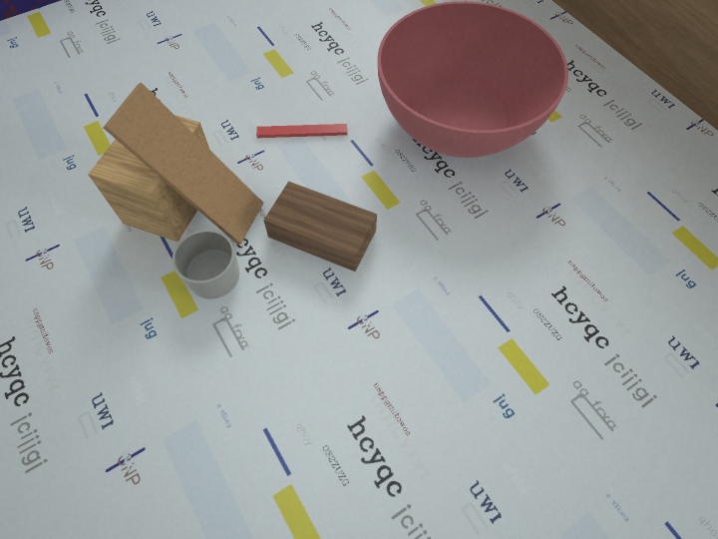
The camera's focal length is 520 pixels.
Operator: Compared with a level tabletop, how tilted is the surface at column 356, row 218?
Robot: 0 deg
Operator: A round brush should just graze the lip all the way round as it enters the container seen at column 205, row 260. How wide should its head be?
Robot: 42 millimetres
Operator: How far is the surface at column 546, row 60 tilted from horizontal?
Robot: 78 deg
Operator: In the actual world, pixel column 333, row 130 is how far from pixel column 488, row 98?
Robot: 154 millimetres
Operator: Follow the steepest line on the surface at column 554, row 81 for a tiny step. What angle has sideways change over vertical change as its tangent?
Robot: 13 deg
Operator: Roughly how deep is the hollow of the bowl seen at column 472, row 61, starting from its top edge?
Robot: 64 millimetres
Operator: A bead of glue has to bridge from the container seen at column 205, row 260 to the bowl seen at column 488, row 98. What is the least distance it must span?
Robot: 168 millimetres
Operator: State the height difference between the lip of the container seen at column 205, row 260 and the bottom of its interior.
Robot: 24 millimetres
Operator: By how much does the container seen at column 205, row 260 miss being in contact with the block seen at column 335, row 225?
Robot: 31 millimetres
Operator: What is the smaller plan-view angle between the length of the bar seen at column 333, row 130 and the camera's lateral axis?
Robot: 3 deg
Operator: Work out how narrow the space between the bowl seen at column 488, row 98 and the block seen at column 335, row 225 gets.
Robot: 75 millimetres
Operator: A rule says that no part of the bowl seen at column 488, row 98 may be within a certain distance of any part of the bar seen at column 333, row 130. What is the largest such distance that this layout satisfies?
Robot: 46 millimetres
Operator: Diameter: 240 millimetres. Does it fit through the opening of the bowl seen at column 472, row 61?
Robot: no
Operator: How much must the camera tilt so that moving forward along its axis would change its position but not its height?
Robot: 62 deg
